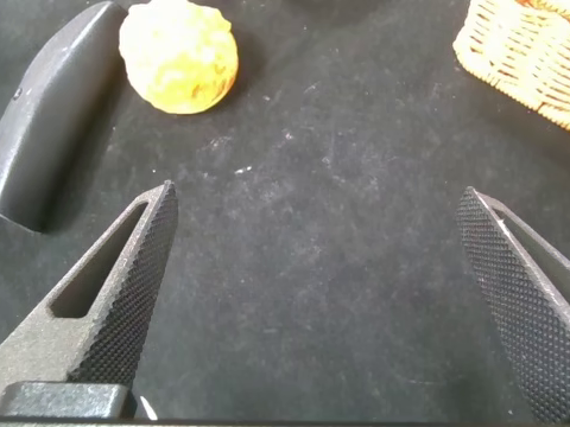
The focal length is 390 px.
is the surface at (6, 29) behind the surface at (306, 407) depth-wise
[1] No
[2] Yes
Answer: [2]
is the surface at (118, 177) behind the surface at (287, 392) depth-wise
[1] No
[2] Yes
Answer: [2]
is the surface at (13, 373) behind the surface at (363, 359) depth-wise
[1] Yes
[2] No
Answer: [2]
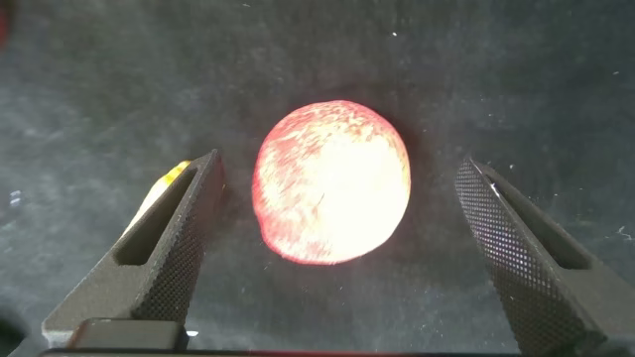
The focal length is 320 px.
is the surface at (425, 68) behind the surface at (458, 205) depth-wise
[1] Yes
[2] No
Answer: [2]
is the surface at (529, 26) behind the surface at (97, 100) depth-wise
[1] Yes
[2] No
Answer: [2]
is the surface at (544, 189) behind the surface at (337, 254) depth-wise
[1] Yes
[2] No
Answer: [1]
